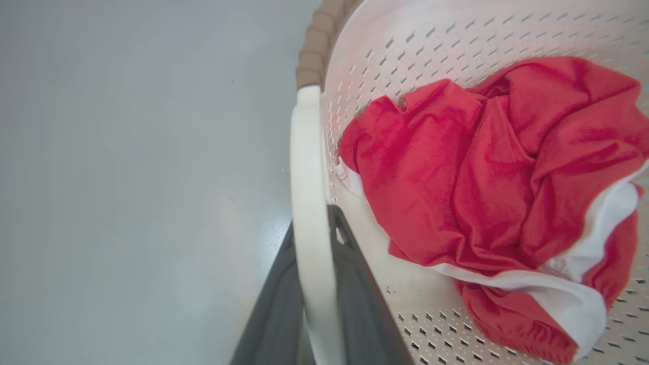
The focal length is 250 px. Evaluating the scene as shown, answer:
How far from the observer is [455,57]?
17.7 cm

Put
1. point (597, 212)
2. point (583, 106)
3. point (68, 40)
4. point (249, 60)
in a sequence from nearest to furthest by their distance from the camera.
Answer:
point (597, 212) → point (583, 106) → point (249, 60) → point (68, 40)

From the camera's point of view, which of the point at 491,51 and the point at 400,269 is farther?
the point at 400,269

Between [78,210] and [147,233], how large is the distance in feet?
0.425

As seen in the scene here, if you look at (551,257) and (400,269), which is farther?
(400,269)

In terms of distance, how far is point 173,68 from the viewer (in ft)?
1.176

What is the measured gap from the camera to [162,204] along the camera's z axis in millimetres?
339

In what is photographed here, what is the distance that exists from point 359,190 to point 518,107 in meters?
0.137

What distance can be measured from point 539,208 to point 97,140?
1.823 feet

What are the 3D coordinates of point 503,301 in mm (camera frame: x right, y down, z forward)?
(123, 86, 164)

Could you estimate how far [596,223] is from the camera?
13.7cm

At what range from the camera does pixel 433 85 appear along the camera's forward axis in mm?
195

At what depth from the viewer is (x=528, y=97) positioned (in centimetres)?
18.1

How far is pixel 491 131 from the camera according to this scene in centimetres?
18.5

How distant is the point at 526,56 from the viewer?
18.0cm

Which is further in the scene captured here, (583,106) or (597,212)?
(583,106)

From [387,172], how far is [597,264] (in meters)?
0.141

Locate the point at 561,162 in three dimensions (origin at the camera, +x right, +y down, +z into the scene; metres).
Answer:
(0.163, -0.009, 0.163)

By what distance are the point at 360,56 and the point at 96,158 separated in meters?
0.443

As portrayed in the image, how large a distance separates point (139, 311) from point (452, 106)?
482 millimetres

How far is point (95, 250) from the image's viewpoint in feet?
1.200

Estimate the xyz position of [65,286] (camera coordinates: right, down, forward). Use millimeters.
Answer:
(-396, 173, 361)

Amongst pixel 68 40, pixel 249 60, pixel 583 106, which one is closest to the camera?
pixel 583 106
